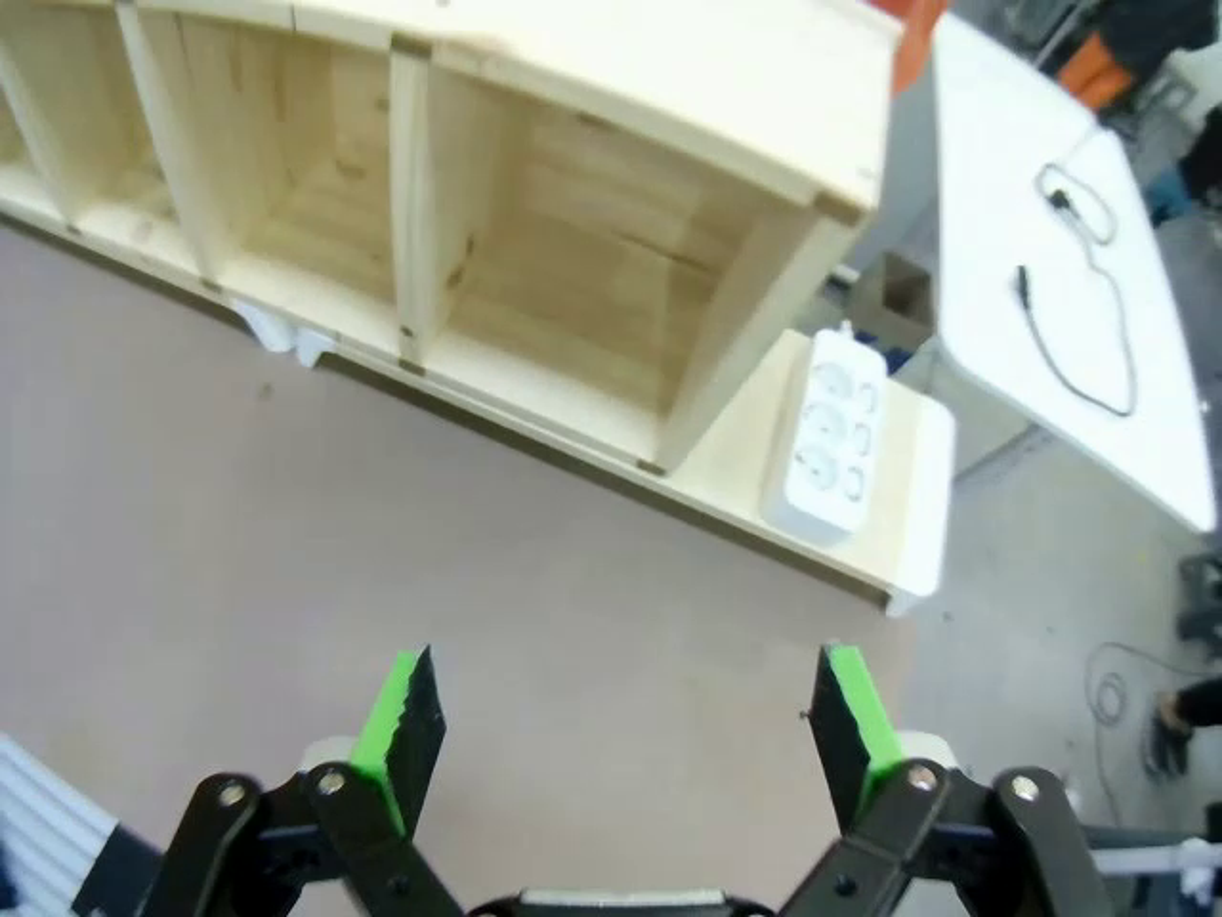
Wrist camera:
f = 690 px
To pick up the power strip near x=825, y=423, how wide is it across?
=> I'd say 8 cm.
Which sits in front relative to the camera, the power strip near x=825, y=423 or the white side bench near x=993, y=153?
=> the power strip
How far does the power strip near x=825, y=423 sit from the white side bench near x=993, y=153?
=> I get 89 cm.
